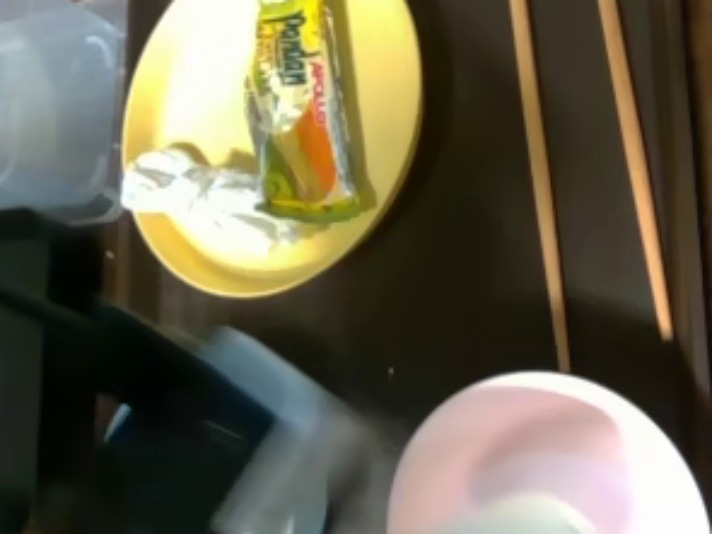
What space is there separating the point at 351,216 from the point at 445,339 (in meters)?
0.073

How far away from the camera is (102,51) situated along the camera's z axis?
1.580 ft

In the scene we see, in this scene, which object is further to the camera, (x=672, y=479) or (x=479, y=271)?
(x=479, y=271)

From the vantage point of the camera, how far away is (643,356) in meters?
0.302

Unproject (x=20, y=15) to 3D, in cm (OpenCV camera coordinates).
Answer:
(-17.4, -13.0, 42.4)

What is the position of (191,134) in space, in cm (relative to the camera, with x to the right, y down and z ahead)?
(-8.9, -7.2, 44.1)

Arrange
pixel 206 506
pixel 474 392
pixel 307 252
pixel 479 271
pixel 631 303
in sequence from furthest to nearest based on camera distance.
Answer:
pixel 307 252 > pixel 479 271 > pixel 631 303 > pixel 474 392 > pixel 206 506

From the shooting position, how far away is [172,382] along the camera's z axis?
7.89 inches

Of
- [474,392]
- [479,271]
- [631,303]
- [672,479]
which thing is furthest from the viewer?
[479,271]

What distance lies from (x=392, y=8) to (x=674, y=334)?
0.633ft

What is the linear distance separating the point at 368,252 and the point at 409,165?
0.046 metres

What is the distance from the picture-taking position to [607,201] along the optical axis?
0.318 m

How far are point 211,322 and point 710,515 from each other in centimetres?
25.9

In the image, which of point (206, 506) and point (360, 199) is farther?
point (360, 199)

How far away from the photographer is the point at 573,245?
12.71 inches

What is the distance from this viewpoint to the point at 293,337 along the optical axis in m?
0.391

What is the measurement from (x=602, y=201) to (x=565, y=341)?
0.059 meters

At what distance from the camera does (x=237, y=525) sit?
0.188 meters

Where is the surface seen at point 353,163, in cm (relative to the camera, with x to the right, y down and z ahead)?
(0.0, -4.9, 38.0)

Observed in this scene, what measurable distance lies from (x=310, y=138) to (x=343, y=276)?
0.069 m

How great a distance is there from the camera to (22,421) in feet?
1.588

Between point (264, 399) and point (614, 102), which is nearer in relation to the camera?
point (264, 399)

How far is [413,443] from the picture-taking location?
0.969 ft
